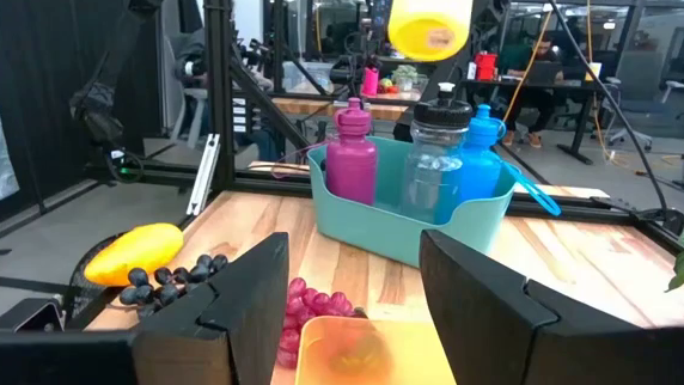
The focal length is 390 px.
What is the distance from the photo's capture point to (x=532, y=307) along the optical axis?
65 mm

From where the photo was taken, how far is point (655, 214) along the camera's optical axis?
2.165ft

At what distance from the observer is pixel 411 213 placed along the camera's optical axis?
527mm

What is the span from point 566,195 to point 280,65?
137.6 cm

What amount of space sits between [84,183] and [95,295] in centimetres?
282.1

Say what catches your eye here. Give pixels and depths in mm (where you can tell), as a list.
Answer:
- bin (366,228): 520 mm
- magenta bottle (352,153): 525 mm
- clear black-capped bottle (428,159)

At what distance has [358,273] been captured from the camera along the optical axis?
49.3 centimetres

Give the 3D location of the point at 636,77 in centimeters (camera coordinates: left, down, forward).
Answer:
(-316.3, -124.1, 425.5)

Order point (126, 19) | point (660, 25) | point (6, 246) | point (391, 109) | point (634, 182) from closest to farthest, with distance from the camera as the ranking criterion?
1. point (126, 19)
2. point (391, 109)
3. point (6, 246)
4. point (634, 182)
5. point (660, 25)

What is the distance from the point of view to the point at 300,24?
10.126ft

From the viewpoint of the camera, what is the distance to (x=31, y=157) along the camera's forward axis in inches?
89.14

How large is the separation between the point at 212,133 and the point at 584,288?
0.60 m

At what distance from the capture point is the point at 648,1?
4.04 metres

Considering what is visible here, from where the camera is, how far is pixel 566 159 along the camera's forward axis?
392.9 cm

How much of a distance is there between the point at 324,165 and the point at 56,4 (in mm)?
2785

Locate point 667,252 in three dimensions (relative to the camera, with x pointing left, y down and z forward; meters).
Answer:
(-0.483, 0.089, 0.595)

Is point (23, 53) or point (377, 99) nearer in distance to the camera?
point (377, 99)

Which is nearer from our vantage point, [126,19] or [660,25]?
[126,19]
